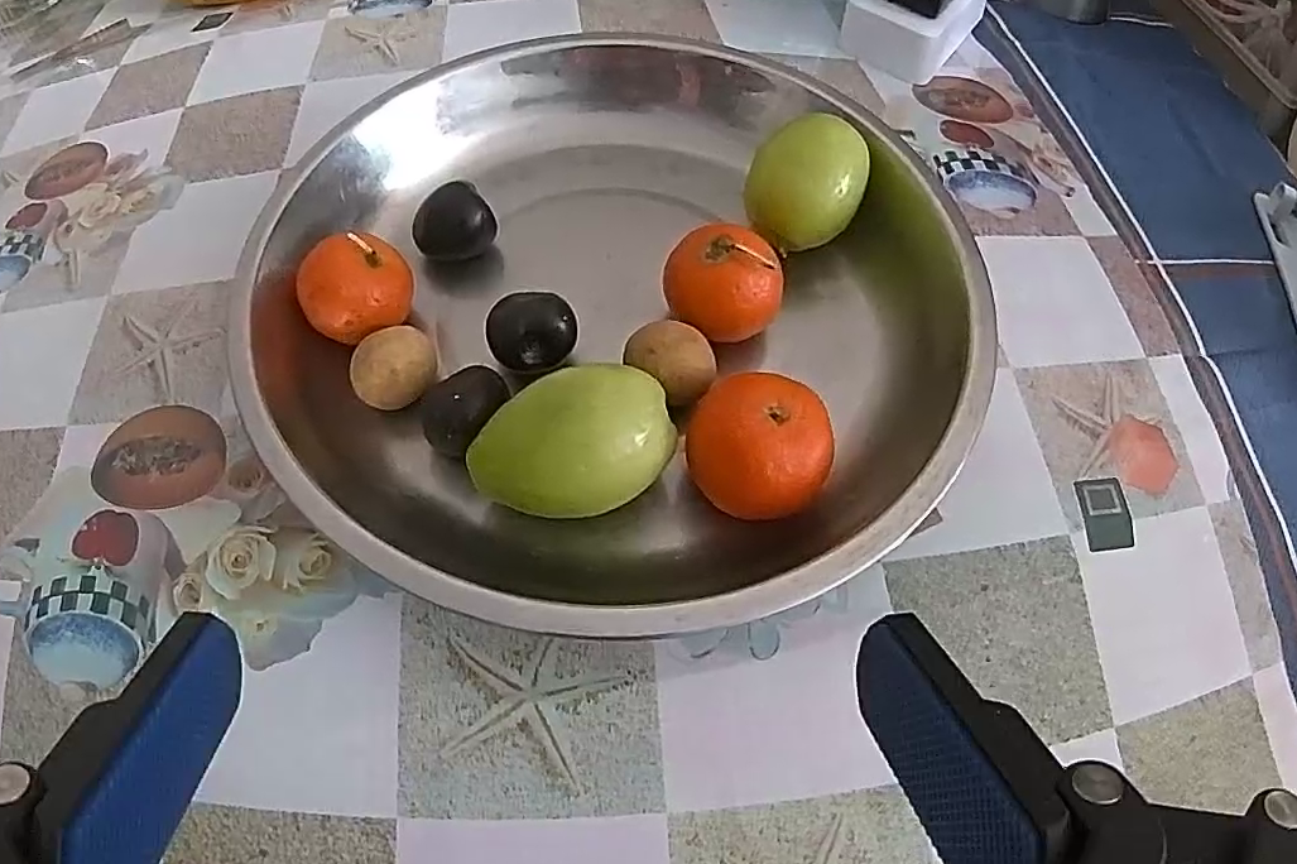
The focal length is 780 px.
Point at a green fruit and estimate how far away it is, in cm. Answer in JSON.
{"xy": [585, 438], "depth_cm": 18.9}
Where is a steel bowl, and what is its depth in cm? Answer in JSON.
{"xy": [599, 148], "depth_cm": 29.2}
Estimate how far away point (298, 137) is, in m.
0.316
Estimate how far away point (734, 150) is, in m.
0.284
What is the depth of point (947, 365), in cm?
20.3
